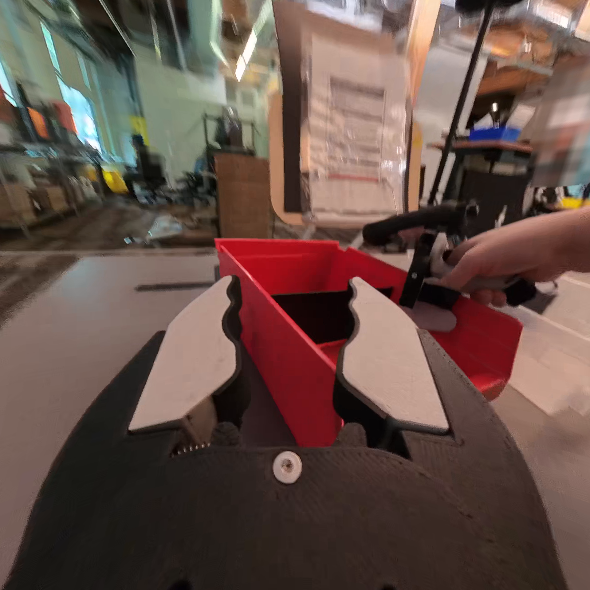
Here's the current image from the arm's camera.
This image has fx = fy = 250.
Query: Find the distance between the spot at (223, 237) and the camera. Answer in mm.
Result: Approx. 2805 millimetres
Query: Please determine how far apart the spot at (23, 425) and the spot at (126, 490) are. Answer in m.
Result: Approx. 0.283 metres
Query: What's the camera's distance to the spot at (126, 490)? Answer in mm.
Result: Approx. 47 millimetres
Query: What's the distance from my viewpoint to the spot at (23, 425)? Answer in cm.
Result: Approx. 22.0 centimetres
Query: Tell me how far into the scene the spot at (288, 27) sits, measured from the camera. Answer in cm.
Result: Approx. 43.5 centimetres
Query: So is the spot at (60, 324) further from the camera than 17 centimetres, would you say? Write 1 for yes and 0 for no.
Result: 1
